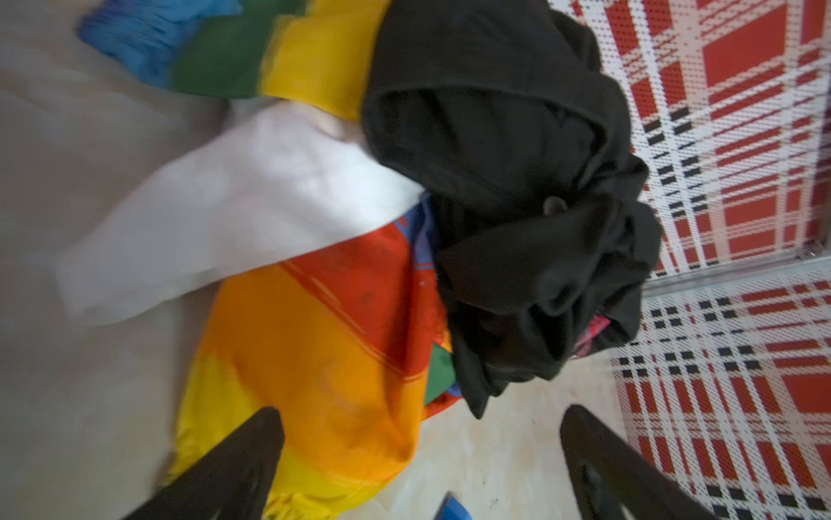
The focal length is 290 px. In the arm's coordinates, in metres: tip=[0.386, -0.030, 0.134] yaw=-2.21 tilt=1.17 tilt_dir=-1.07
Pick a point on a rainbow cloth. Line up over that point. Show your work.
Rainbow cloth: at (315, 351)
Going straight down, the gripper lands at: (316, 432)
Gap right in the image: about -0.012 m
Gap up in the image: about 0.031 m
Image right, in the arm's axes = (cos(yaw), sin(yaw)) = (cos(-2.21), sin(-2.21)) = (-0.597, -0.803)
Image up, in the arm's axes = (-sin(yaw), cos(yaw)) = (0.803, -0.597)
Move = gap right * image right + gap up * image up = -0.012 * (-0.597, -0.803) + 0.031 * (0.803, -0.597) = (0.032, -0.009) m
Goal = tip + move = (0.386, -0.030) + (0.032, -0.009) = (0.418, -0.039) m
Length of the move = sqrt(0.032^2 + (-0.009)^2) = 0.033 m
Lined up to begin with (within 0.02 m)? 0.033 >= 0.02, so no
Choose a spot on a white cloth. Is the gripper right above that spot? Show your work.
White cloth: at (251, 216)
Going straight down, the gripper lands at: (316, 432)
Gap right in the image: about -0.054 m
Gap up in the image: about 0.083 m
Image right, in the arm's axes = (cos(yaw), sin(yaw)) = (cos(-2.21), sin(-2.21)) = (-0.597, -0.803)
Image up, in the arm's axes = (-sin(yaw), cos(yaw)) = (0.803, -0.597)
Move = gap right * image right + gap up * image up = -0.054 * (-0.597, -0.803) + 0.083 * (0.803, -0.597) = (0.099, -0.006) m
Goal = tip + move = (0.386, -0.030) + (0.099, -0.006) = (0.485, -0.036) m
Length of the move = sqrt(0.099^2 + (-0.006)^2) = 0.099 m
Lined up (within 0.02 m)? 0.099 >= 0.02, so no
